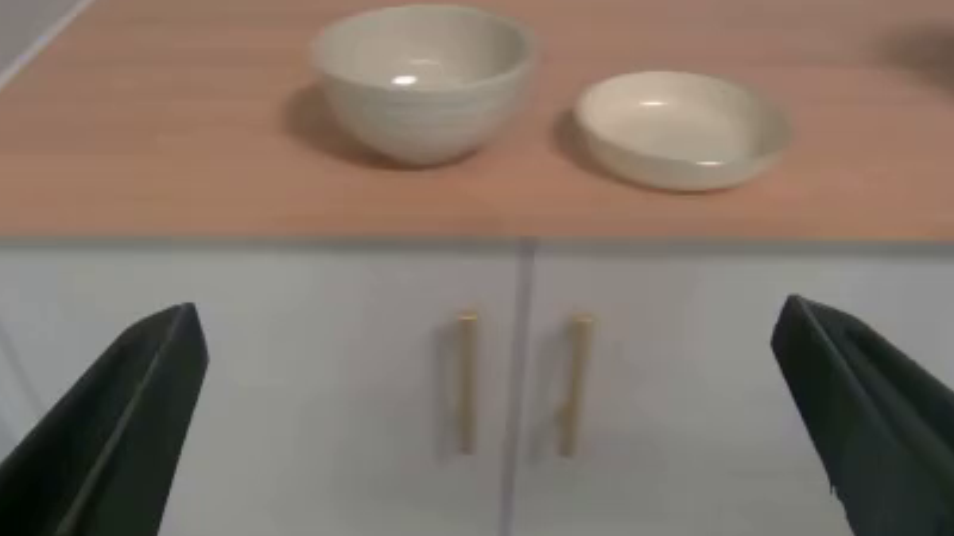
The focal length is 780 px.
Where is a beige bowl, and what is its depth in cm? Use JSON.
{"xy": [425, 65], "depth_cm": 55.9}
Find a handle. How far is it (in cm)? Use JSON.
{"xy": [578, 327], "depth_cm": 54.9}
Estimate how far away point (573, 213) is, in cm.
46.4
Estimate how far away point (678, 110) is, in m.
0.56
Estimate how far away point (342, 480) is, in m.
0.69
